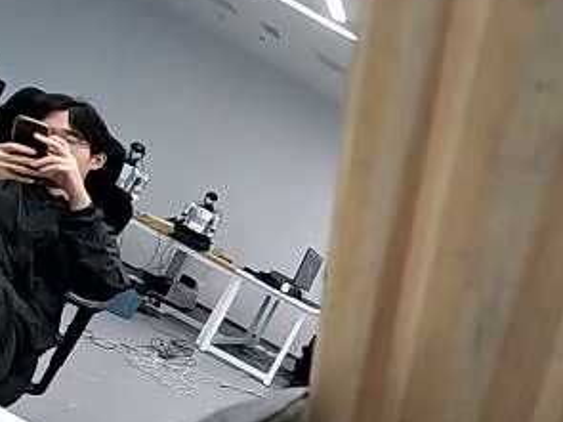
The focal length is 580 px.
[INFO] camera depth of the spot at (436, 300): 7.0 cm
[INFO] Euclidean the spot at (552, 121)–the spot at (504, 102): 0.6 cm
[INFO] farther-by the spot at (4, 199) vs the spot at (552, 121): 144.6 cm
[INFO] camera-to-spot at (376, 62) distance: 7.2 cm
